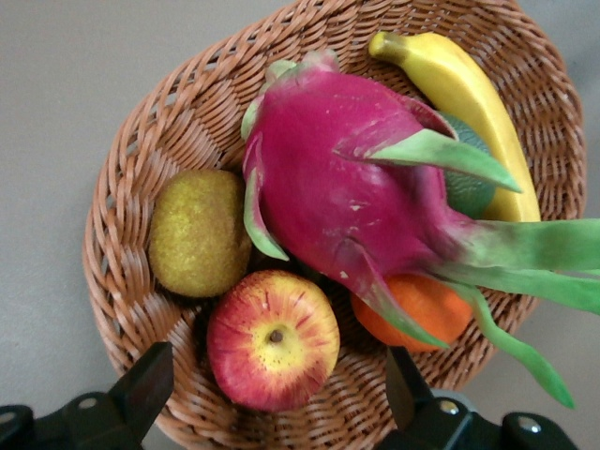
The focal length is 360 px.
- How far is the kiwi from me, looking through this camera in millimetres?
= 173
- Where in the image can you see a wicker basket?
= [142, 309]
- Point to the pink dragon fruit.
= [347, 187]
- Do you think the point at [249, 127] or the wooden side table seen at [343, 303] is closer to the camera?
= no wooden side table in this image
